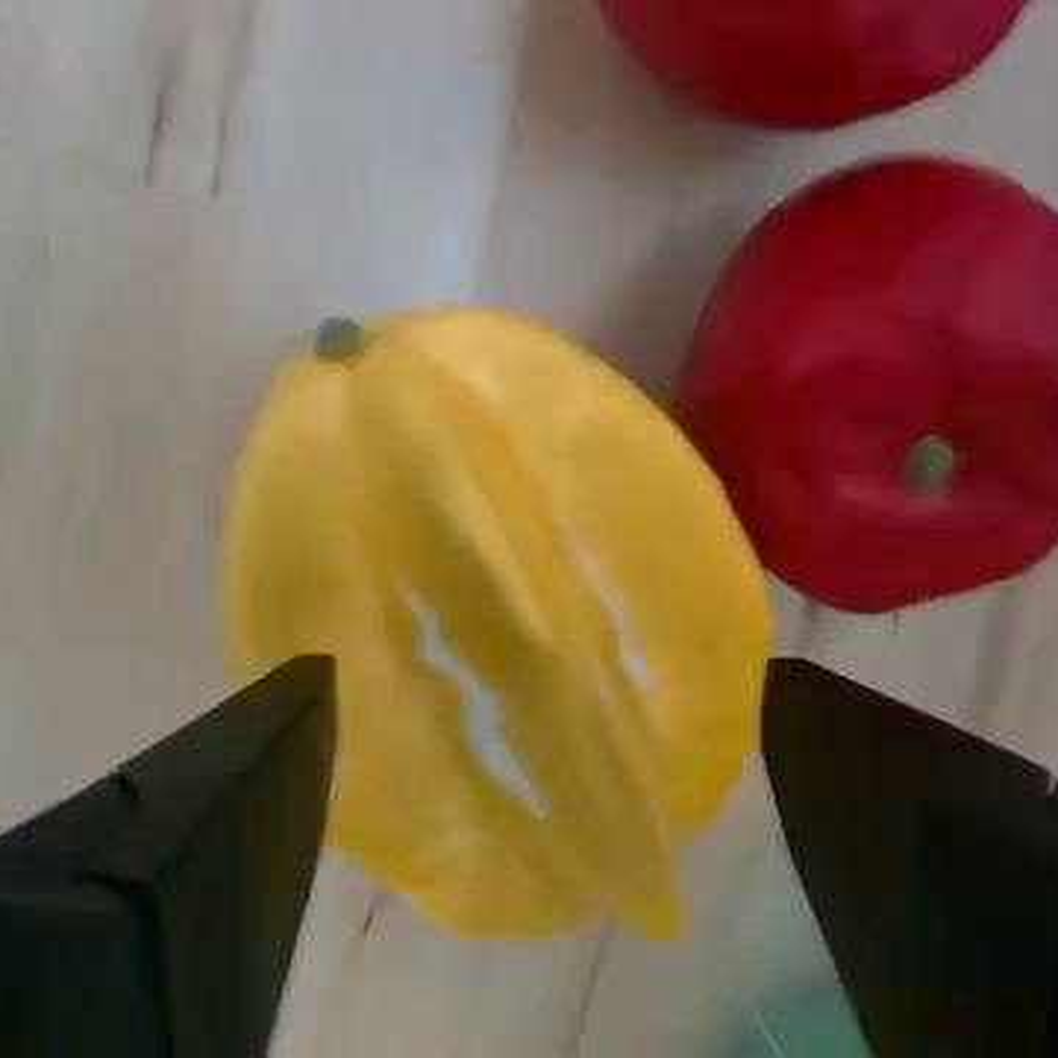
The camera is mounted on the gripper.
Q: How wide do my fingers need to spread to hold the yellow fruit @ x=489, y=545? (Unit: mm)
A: 74 mm.
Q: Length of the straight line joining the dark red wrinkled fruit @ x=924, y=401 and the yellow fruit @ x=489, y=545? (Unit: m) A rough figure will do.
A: 0.06 m.
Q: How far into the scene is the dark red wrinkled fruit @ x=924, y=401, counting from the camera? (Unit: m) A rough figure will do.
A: 0.13 m.
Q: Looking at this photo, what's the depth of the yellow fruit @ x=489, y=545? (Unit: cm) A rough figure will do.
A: 11 cm.
